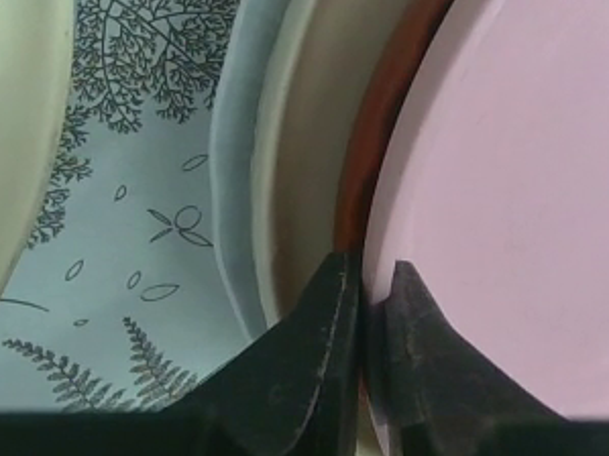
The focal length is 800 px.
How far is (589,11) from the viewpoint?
140 mm

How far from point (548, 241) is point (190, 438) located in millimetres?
139

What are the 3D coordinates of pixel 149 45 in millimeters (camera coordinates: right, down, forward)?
(-34, -41, 181)

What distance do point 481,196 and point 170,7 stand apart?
8.3 centimetres

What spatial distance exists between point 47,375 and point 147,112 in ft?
0.23

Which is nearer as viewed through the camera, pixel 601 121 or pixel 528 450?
pixel 528 450

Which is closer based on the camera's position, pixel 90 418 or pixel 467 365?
pixel 90 418

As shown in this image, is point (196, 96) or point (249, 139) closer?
point (249, 139)

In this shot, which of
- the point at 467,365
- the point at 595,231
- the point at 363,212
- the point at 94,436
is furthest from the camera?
the point at 595,231

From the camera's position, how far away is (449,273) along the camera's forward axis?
6.03 inches

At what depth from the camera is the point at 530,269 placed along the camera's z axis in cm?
16.9

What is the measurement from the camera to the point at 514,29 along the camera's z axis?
133 mm

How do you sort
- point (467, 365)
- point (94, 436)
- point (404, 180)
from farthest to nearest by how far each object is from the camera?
point (404, 180) → point (467, 365) → point (94, 436)

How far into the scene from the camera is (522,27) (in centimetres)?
13.4

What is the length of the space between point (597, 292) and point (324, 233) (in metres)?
0.07

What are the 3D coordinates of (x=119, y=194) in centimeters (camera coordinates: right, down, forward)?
(-4.3, -0.8, 19.3)

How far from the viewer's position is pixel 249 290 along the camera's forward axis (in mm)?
169

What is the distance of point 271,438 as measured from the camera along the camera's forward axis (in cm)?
7.1

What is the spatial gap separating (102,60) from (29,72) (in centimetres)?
5.1

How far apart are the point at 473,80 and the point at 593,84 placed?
3.3cm

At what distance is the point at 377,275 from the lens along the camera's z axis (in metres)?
0.12

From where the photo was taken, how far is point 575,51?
14.4cm

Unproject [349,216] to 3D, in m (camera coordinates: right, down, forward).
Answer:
(0.008, -0.002, 0.146)
